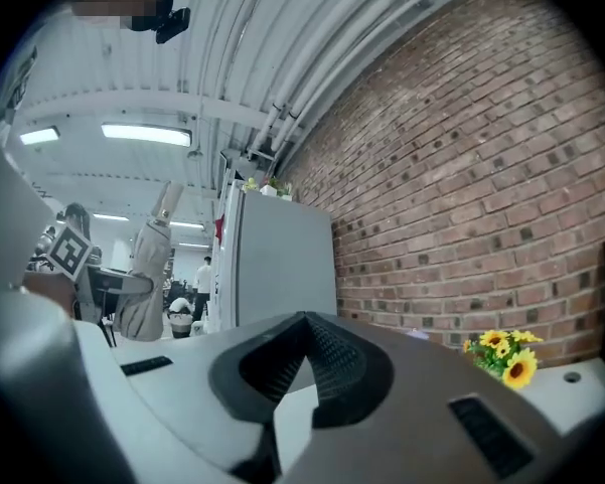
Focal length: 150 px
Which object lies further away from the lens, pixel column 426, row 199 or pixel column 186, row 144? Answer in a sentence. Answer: Pixel column 186, row 144 is more distant.
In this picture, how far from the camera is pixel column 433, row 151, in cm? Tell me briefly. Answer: About 44.2 cm from the camera.
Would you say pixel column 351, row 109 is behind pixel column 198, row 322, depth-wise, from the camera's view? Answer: No
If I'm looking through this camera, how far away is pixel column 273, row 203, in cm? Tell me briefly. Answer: 70.4 cm.
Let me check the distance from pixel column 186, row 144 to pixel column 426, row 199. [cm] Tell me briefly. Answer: About 223.6 cm.
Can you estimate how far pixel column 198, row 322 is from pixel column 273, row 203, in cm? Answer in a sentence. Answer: I'd say 175.9 cm.
